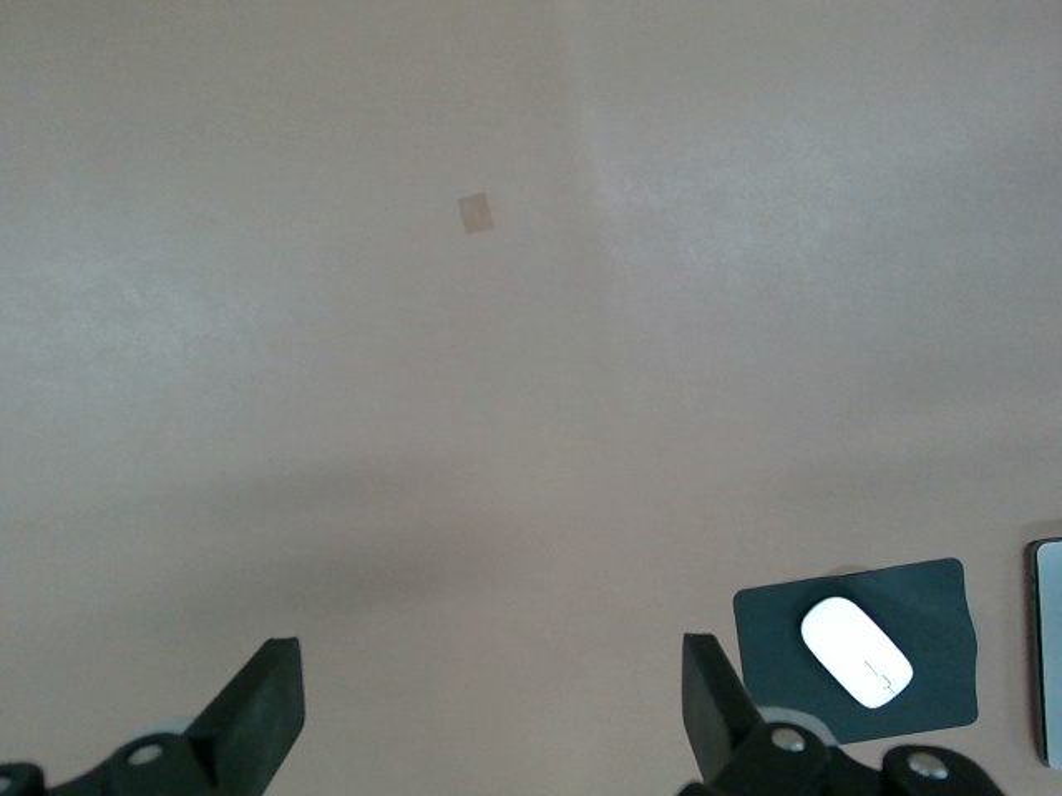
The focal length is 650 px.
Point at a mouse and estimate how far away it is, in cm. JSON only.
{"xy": [842, 637], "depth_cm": 54.8}
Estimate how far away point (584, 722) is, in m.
0.580
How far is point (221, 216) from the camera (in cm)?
52.9
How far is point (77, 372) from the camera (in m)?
0.543
